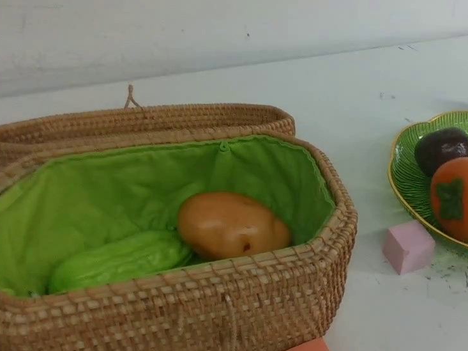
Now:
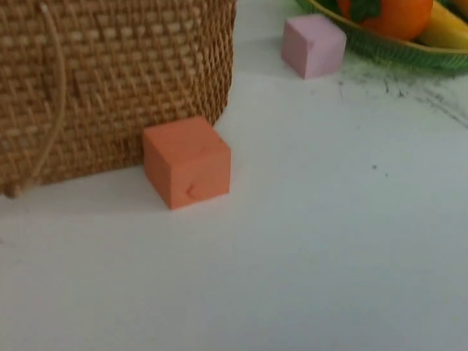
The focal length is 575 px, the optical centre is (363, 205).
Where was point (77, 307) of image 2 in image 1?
out of view
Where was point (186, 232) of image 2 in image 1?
out of view
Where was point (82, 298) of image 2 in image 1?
out of view
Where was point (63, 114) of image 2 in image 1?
[229, 349]
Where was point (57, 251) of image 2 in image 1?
out of view
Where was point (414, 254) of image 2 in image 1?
out of view
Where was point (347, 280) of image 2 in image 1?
out of view
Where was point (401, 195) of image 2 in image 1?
out of view
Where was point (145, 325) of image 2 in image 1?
out of view
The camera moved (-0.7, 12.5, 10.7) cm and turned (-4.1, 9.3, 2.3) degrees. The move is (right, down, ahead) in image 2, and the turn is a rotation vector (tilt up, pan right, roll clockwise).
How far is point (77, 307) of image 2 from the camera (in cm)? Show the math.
Match in image 1: out of view, so can't triangulate
Depth ≈ 26.9 cm
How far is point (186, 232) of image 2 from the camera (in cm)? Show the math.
Match in image 1: out of view, so can't triangulate
Depth ≈ 31.9 cm
